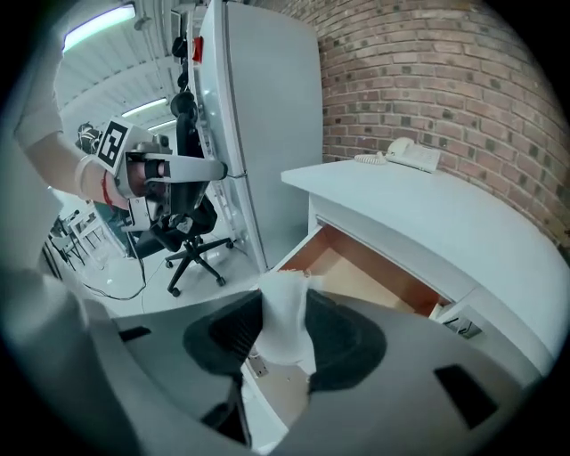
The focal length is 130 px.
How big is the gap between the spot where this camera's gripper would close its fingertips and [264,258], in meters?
0.730

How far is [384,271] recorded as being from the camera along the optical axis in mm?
222

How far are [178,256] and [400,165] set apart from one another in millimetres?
1373

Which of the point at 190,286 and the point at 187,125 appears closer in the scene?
the point at 187,125

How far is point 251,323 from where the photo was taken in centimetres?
8.3

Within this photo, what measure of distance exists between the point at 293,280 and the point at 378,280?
0.892 ft

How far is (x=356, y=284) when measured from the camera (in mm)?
288

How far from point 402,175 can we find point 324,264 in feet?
0.950

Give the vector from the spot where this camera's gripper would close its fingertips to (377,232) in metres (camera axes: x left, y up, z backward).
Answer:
(-0.141, 0.043, -0.068)

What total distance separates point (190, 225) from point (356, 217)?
0.759 m

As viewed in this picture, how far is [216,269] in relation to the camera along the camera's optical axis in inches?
36.33

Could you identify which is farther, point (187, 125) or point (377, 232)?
point (187, 125)

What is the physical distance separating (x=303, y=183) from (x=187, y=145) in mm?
711

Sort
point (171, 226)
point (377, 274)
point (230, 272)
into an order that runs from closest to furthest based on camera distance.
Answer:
point (377, 274) → point (171, 226) → point (230, 272)

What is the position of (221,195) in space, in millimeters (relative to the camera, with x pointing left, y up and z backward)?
(509, 245, -996)

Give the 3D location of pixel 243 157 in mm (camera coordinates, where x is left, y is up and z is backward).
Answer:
(165, 272, -484)

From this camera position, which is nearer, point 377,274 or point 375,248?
point 375,248

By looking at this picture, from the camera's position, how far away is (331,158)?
29.88 inches

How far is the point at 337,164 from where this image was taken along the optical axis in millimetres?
299

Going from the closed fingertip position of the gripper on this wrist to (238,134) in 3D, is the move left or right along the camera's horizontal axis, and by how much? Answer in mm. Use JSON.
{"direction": "left", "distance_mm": 170}

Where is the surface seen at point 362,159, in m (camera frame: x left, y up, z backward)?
(-0.212, 0.182, -0.317)

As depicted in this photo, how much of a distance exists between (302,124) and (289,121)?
0.270ft

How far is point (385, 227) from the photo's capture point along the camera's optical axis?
6.27 inches

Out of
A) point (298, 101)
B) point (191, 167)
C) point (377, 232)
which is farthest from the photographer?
point (298, 101)

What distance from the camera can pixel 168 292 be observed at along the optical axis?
73.1 centimetres

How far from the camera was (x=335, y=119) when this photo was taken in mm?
613

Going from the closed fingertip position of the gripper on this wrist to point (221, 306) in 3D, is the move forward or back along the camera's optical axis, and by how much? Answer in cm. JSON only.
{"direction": "back", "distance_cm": 3.9}
